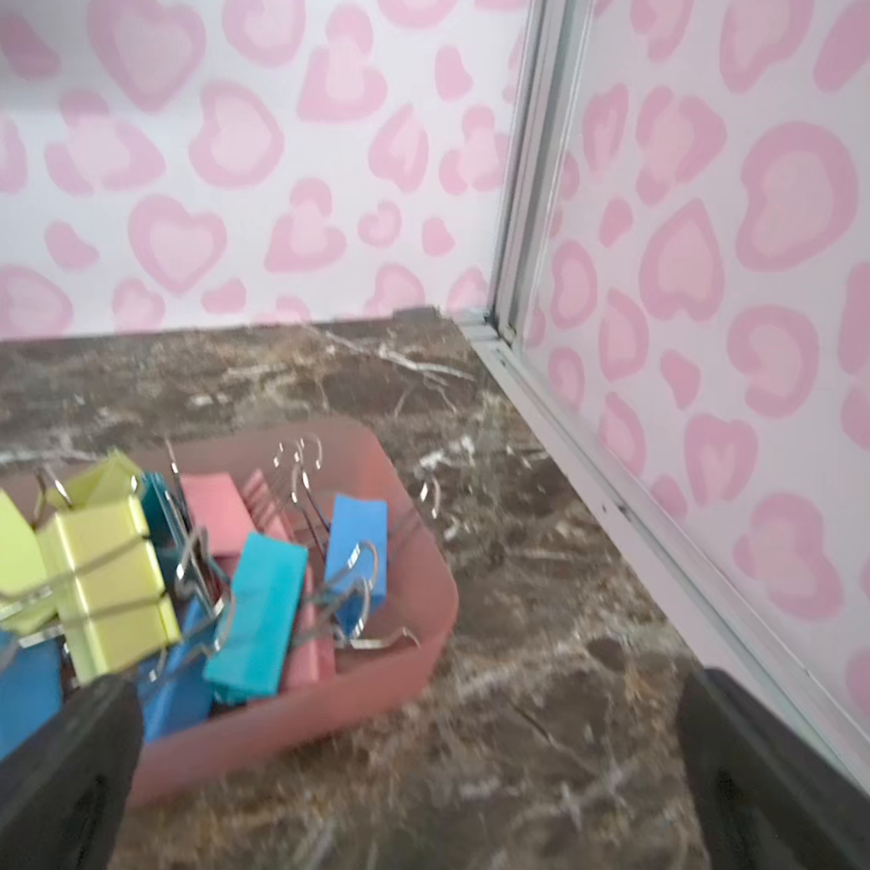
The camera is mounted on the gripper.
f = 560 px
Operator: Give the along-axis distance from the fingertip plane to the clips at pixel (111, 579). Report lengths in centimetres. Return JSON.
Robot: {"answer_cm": 8.2}
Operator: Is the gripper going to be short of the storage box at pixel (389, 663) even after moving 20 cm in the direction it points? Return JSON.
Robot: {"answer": false}
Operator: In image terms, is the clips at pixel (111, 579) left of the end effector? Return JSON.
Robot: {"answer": true}
